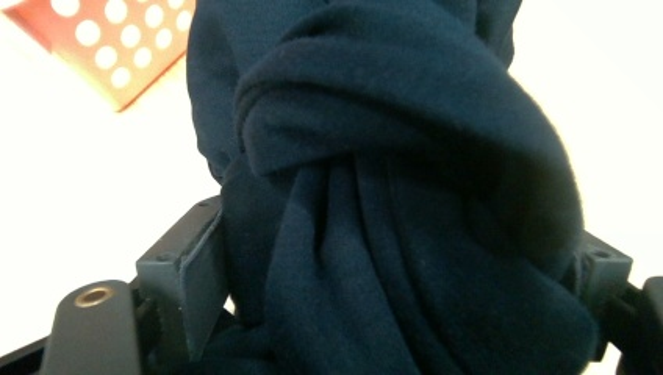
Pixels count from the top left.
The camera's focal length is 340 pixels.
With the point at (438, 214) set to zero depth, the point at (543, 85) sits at 17.2 cm.
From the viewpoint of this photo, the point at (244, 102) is 6.9 cm away.
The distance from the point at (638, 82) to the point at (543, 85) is 8.0 cm.
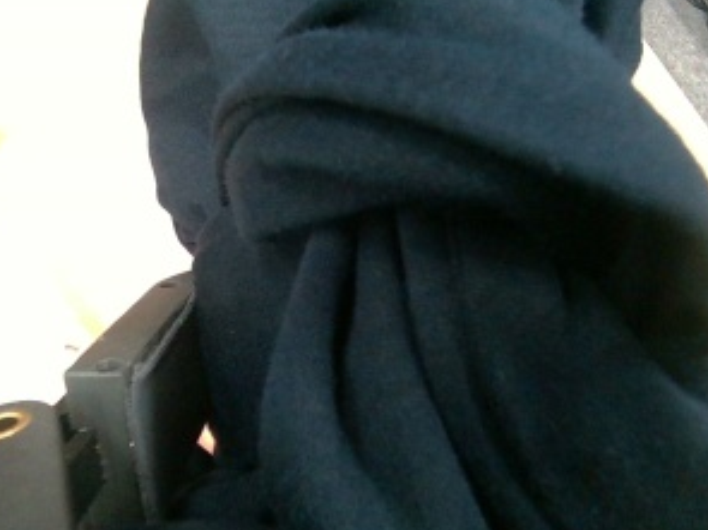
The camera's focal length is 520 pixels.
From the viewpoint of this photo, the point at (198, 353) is 8.6 cm away.
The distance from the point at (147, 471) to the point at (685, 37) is 184.4 cm.
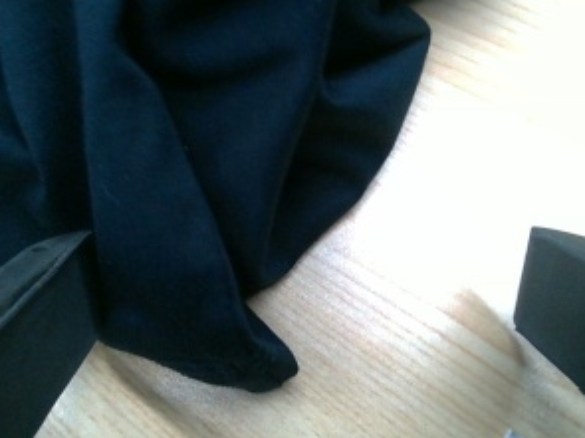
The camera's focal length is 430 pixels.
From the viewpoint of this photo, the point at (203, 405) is 9.1 cm away.
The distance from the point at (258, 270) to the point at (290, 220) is 1.8 cm.
